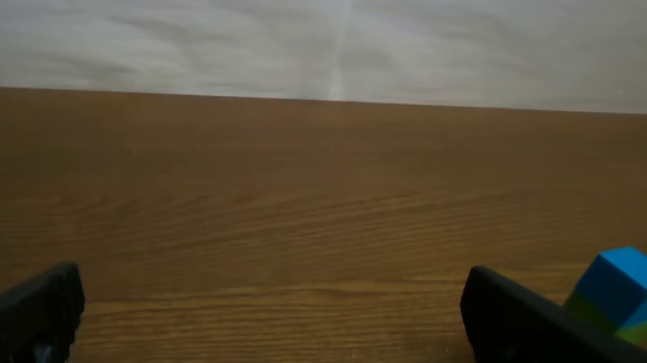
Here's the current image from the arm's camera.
What about the blue top cube near (622,286), within 30 inches of the jaw tips? Answer yes or no.
yes
